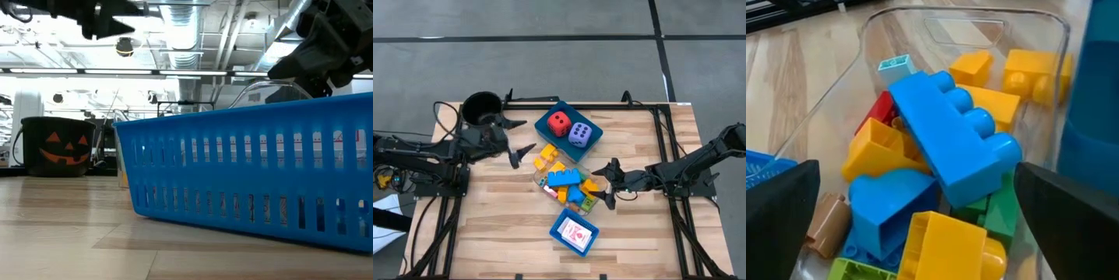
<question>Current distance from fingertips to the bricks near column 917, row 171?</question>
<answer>Around 117 mm.</answer>
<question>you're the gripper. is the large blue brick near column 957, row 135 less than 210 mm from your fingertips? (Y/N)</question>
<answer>Y.</answer>
